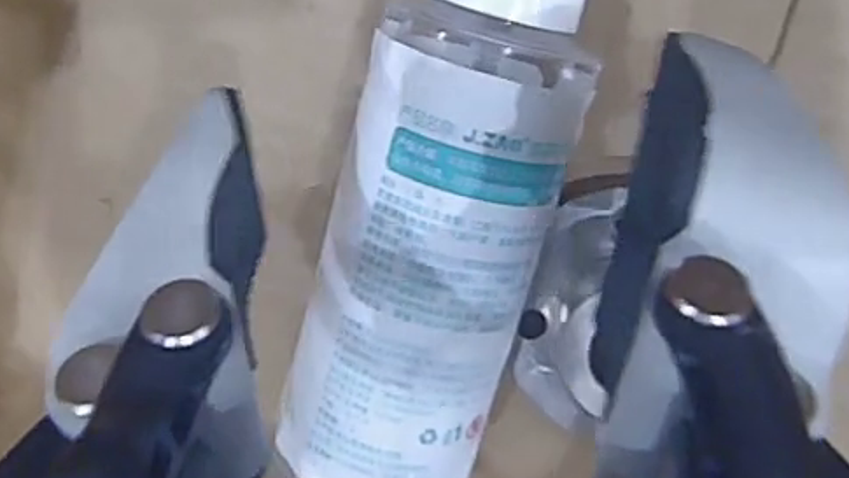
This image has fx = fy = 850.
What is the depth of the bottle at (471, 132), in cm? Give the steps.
True span ≈ 3.6 cm
Endpoints: (361, 97), (566, 163)
Span in pixels = √((566 - 361)² + (163 - 97)²) = 215 px
Depth = focal length × true span / span in pixels = 850 × 3.6 / 215 = 14.2 cm
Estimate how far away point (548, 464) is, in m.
0.18
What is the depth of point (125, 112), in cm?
17.6
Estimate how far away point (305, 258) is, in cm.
17.8
